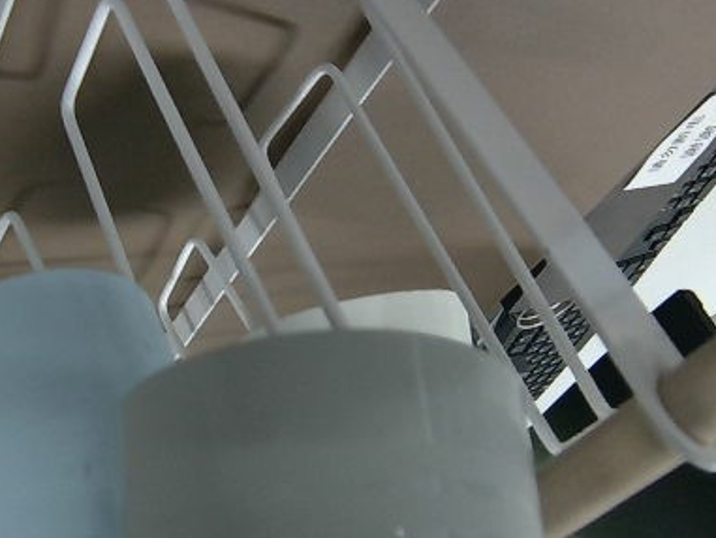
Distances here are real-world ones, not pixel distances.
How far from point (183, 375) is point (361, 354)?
24mm

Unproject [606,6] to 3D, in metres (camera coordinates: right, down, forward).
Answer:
(0.095, -0.101, 0.350)

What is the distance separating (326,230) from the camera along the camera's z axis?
1.263 feet

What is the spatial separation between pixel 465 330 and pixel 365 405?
0.580ft

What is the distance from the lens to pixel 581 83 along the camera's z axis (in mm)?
384

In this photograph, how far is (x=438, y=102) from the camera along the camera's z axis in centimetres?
18.4

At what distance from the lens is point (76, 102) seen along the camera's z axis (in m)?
0.259

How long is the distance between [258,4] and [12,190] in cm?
10.0

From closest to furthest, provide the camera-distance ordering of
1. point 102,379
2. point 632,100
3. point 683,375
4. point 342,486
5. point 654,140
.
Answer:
point 342,486
point 683,375
point 102,379
point 632,100
point 654,140

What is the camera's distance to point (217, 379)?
0.367 feet

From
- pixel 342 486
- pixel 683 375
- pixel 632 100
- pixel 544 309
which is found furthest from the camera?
pixel 632 100

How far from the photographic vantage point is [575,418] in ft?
2.114

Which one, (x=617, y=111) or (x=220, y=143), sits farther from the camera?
(x=617, y=111)

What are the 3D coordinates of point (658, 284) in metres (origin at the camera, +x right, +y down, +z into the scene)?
(0.320, 0.018, 0.968)

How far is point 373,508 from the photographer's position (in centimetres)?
10.6

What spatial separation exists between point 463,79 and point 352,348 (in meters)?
0.099

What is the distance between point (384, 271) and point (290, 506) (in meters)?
0.338

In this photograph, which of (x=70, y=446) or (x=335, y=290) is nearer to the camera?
(x=70, y=446)

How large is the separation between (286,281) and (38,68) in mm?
183

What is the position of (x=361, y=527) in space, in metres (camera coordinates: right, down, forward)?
(0.000, 0.031, 0.105)

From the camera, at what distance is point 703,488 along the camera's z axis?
55.9cm

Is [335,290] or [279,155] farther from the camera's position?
[335,290]

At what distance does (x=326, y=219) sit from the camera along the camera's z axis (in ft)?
1.240
